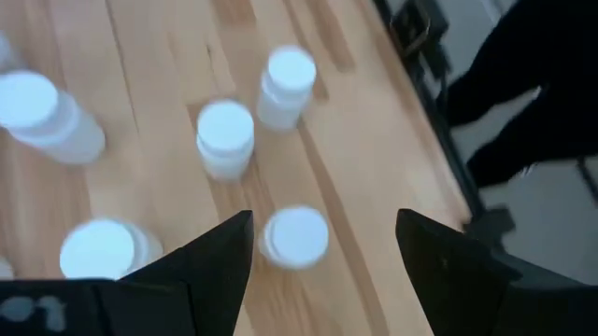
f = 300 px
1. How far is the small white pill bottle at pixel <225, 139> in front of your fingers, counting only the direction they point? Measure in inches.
Estimated 3.6 in.
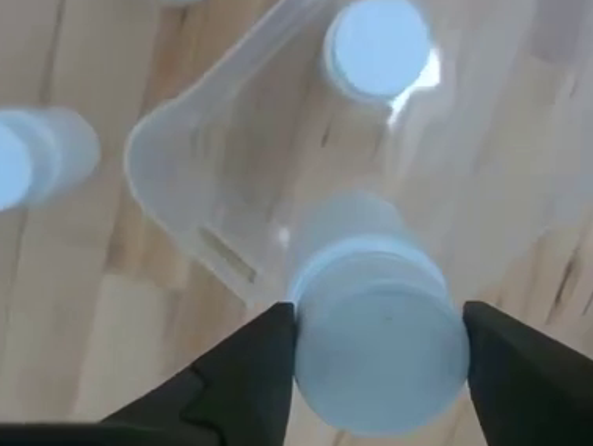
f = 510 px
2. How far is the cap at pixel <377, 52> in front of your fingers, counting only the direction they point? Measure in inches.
Estimated 4.0 in.
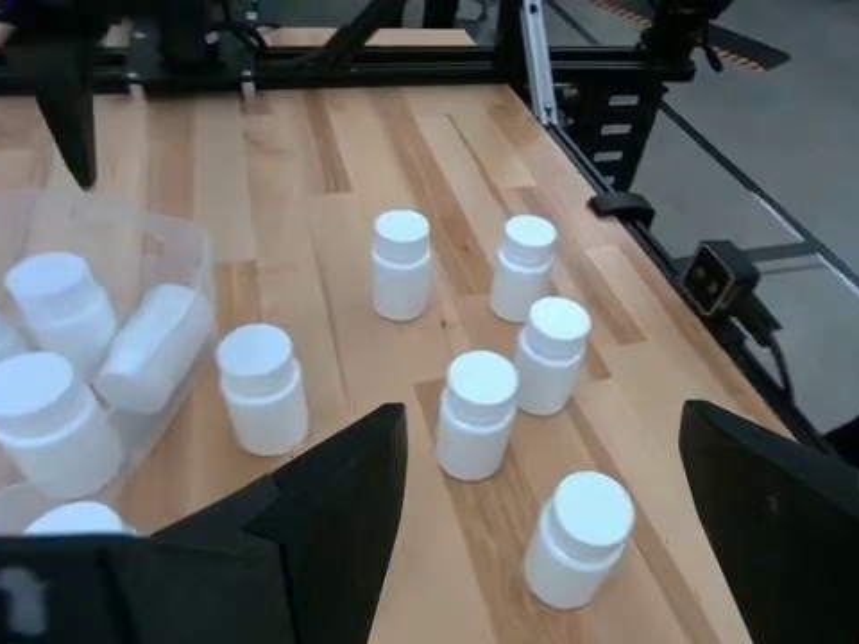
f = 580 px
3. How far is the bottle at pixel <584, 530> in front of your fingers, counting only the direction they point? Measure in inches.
Estimated 4.1 in.
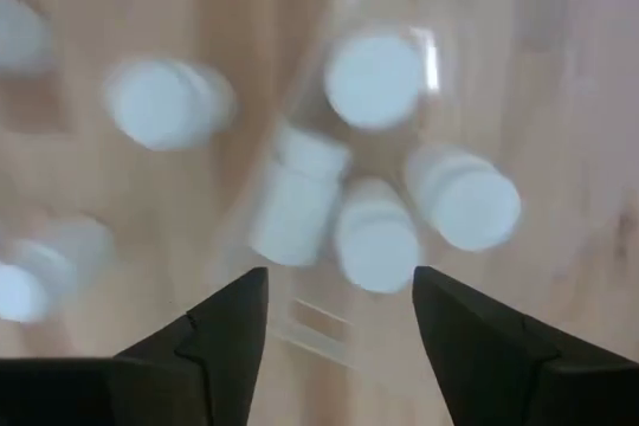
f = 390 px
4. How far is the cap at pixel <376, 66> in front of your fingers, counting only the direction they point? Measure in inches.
Estimated 2.4 in.
